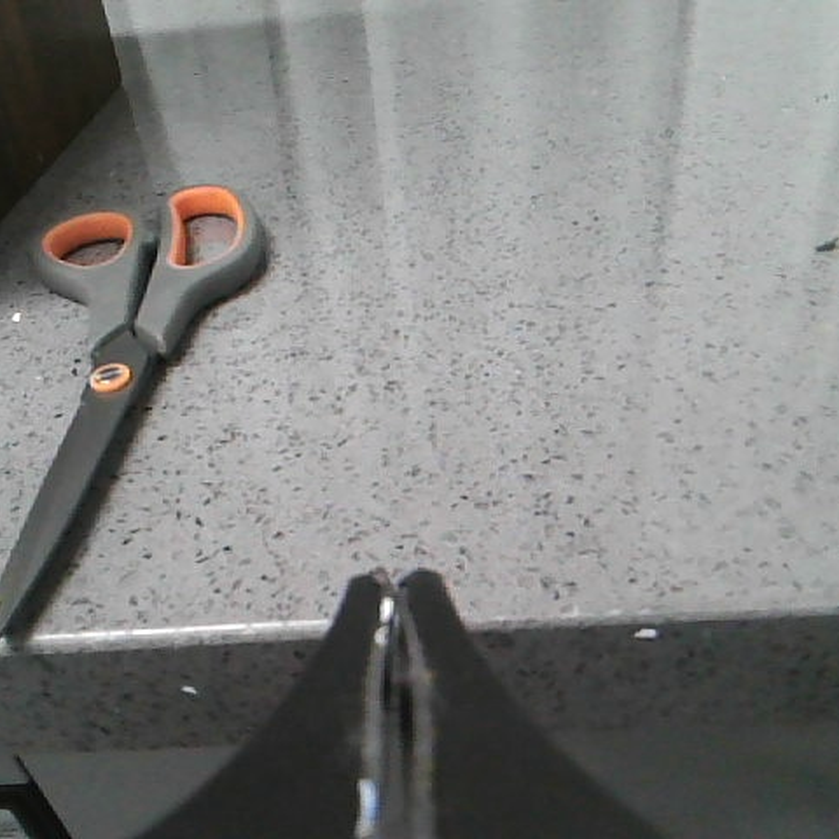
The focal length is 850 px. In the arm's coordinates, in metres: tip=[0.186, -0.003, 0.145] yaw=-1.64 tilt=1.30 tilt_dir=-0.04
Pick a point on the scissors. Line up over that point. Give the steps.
Scissors: at (112, 359)
Where the gripper would land: (431, 792)
Error right in the image ≈ -0.081 m
Error up in the image ≈ 0.126 m
Image right, in the arm's axes = (cos(yaw), sin(yaw)) = (cos(-1.64), sin(-1.64)) = (-0.069, -0.998)
Image up, in the arm's axes = (-sin(yaw), cos(yaw)) = (0.998, -0.069)
Move = error right × image right + error up × image up = -0.081 × (-0.069, -0.998) + 0.126 × (0.998, -0.069) = (0.131, 0.072) m
New position = tip + move = (0.186, -0.003) + (0.131, 0.072) = (0.317, 0.069) m
Length of the move = √(0.131² + 0.072²) = 0.149 m
Lined up to begin with (within 0.02 m)? 0.149 ≥ 0.02, so no
